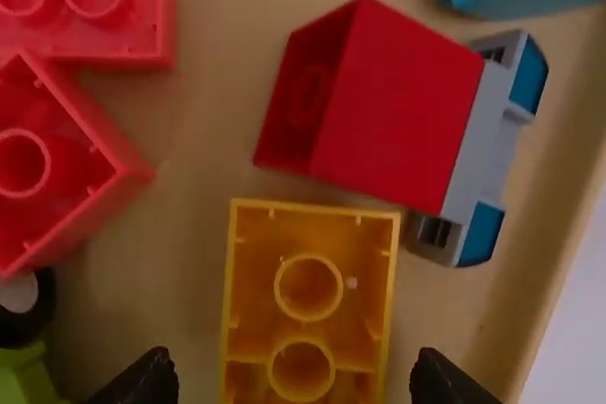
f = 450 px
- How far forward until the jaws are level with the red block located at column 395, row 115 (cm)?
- about 1.0 cm
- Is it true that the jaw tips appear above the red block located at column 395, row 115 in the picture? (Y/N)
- N
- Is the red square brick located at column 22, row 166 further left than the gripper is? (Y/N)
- Y
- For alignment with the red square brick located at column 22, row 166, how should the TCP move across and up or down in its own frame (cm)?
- 5.5 cm left, 4.0 cm up
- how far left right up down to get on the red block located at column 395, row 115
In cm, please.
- 1.9 cm right, 5.2 cm up
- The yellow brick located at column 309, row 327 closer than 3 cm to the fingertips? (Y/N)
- Y
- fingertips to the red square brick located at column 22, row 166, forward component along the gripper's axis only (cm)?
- about 1.6 cm
